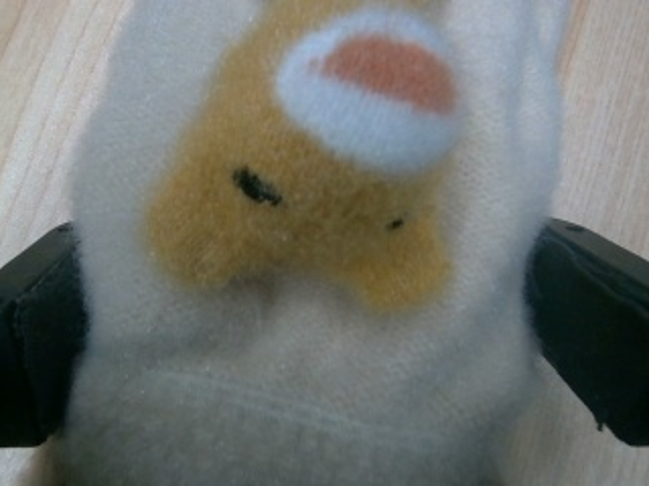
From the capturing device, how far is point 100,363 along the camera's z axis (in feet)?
0.234

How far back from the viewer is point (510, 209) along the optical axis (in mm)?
82

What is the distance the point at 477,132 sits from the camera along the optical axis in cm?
8.1

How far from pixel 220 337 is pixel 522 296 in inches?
2.26

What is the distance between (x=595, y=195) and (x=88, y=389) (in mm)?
116

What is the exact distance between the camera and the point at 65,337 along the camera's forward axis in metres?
0.069

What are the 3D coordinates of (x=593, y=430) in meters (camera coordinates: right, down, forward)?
(0.056, 0.039, 0.098)

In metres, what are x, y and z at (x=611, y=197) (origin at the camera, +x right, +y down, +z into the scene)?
(0.067, -0.011, 0.110)

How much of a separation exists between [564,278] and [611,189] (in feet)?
0.142

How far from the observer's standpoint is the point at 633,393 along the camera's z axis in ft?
0.228

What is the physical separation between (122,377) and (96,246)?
23 mm

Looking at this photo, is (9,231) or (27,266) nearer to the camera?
(27,266)

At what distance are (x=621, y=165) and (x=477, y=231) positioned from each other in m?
0.056

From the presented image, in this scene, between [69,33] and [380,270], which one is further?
[69,33]

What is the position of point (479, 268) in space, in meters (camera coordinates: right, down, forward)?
(0.027, 0.004, 0.080)

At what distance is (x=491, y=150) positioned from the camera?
82mm

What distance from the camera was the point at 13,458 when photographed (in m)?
0.073

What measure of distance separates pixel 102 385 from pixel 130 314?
14 millimetres

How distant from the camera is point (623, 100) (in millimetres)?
115

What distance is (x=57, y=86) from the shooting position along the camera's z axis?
0.342 ft

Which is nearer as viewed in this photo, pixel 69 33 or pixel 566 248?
pixel 566 248
